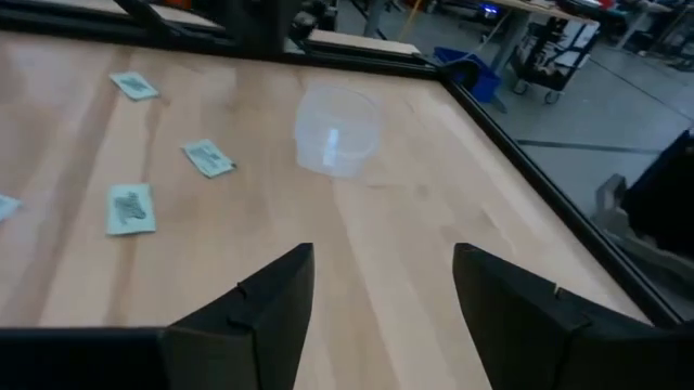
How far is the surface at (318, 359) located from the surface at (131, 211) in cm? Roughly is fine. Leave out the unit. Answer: 21
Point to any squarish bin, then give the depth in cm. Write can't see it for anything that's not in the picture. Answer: (338, 129), 44 centimeters
